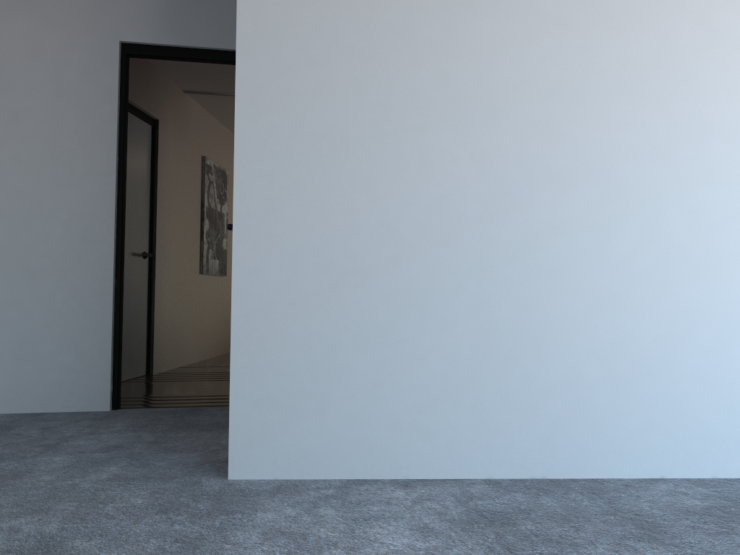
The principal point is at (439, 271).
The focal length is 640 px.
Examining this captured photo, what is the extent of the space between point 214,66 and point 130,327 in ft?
7.15

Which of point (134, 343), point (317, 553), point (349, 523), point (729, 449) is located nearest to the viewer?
point (317, 553)

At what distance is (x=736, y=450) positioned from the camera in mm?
2294

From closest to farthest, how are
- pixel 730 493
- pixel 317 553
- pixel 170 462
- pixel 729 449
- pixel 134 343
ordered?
pixel 317 553
pixel 730 493
pixel 729 449
pixel 170 462
pixel 134 343

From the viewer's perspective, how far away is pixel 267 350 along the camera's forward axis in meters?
2.26

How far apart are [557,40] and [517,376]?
4.05 ft

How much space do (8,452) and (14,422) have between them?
727 mm

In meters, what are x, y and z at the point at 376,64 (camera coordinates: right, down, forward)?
(-0.23, -0.75, 2.31)

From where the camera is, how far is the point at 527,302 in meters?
2.29

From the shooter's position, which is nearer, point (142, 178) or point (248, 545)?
point (248, 545)

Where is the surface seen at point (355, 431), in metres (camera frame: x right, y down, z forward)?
(-0.30, 0.57, 2.25)

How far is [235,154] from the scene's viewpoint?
2280mm

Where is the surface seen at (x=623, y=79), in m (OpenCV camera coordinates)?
(0.67, -0.71, 2.34)

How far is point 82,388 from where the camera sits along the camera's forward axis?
11.5 ft

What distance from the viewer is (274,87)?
229 cm

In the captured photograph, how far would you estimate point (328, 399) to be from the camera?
2256mm

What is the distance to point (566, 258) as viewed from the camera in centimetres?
230

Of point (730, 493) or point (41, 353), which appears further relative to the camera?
point (41, 353)

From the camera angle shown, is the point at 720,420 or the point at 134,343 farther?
the point at 134,343

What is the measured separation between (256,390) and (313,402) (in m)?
0.21

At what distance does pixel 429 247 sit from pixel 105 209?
2.26 metres

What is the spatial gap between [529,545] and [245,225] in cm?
142

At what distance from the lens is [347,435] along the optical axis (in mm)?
2253
